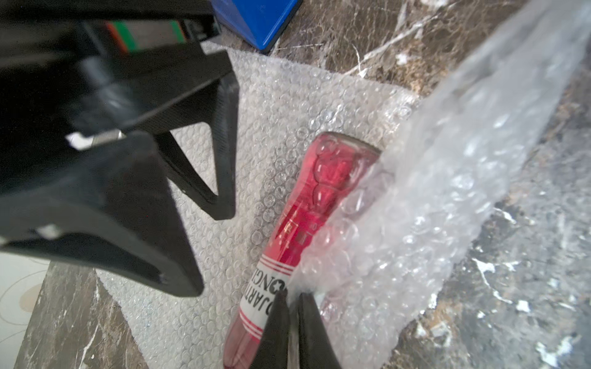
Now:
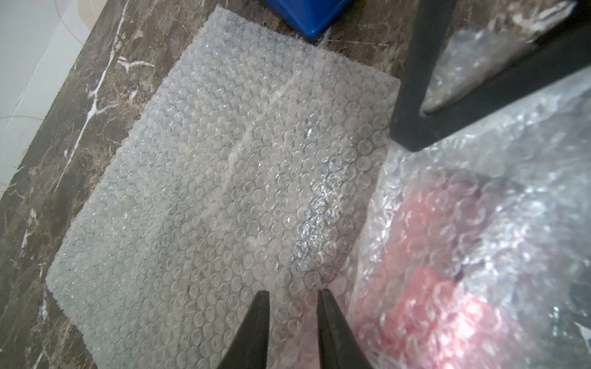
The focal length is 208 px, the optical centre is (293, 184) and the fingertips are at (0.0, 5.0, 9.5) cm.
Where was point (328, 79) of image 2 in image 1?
[276, 81]
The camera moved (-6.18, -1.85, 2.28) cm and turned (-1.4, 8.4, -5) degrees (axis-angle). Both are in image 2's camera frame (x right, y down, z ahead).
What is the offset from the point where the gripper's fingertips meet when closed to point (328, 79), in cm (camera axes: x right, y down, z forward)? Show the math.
In image 1: (276, 81)
Lens distortion: small
Without the rotation = (276, 81) rotated by (1.4, -8.4, 5) degrees = (254, 70)
Parallax in x = 254 - 328 = -74 px
Pixels from centre = 254 - 293 = -39 px
Depth = (focal length * move right - pixels from centre * move ahead) / parallax = (208 * (-6.18) - (-39) * 2.28) / (-74) = (-1285.44 - (-88.92)) / (-74) = -1196.52 / (-74) = 16.2 cm
Right of the camera ≈ 2.7 cm
Down from the camera ≈ -7.6 cm
From the fingertips = (right, down, depth) - fingertips = (2.7, -7.6, 16.2) - (0.0, 5.0, 9.5) = (2.7, -12.6, 6.7) cm
Would the fingertips close on that exact spot? no
